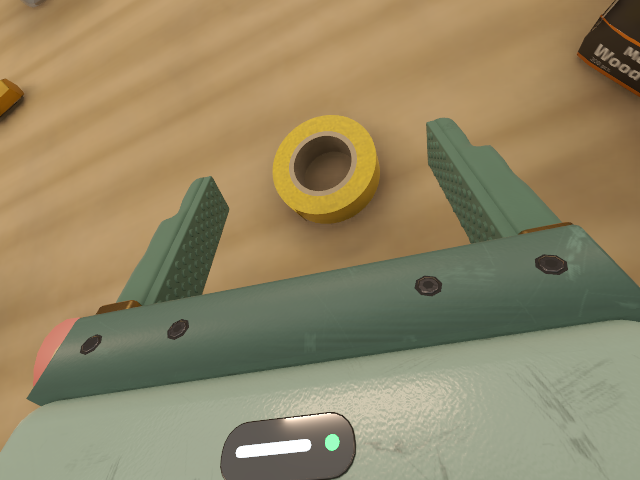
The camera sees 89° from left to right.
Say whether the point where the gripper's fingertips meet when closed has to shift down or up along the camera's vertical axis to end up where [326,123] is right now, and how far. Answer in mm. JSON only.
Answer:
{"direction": "up", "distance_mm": 37}

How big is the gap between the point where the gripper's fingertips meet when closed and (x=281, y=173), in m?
0.051

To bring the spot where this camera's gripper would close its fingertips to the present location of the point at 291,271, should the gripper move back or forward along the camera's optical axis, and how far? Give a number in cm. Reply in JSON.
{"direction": "forward", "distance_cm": 5.0}

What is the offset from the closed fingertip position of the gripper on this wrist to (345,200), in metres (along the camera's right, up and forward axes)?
(0.014, -0.011, 0.030)

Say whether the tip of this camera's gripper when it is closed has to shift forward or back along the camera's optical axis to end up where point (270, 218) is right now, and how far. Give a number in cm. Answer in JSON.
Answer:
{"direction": "forward", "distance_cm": 6.2}

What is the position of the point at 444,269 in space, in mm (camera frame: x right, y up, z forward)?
(23, -6, 61)

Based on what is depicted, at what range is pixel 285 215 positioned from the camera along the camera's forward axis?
20.9 cm

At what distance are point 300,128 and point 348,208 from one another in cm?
6.0

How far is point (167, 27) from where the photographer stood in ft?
0.940

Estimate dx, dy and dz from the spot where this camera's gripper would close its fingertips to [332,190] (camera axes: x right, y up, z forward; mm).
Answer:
(7, -5, 34)

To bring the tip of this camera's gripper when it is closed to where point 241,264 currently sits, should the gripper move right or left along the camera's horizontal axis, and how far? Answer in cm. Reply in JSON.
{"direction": "left", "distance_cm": 5.0}

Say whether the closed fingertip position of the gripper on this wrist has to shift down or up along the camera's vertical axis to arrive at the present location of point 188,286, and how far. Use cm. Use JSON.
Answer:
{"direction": "down", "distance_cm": 4.8}

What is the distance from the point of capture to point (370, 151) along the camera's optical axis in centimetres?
18.2

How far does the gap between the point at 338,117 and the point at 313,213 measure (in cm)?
6.0

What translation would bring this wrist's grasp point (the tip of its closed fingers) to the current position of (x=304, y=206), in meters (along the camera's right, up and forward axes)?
(-0.008, -0.013, 0.036)

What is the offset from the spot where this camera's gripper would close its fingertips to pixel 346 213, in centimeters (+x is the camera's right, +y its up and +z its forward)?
(1.6, -1.7, 3.8)

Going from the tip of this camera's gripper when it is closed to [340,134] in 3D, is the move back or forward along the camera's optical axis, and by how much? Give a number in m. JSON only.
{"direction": "forward", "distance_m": 0.041}

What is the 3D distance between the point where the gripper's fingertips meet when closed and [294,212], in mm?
62

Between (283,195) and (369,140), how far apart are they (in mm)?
58

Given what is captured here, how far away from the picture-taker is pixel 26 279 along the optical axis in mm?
262
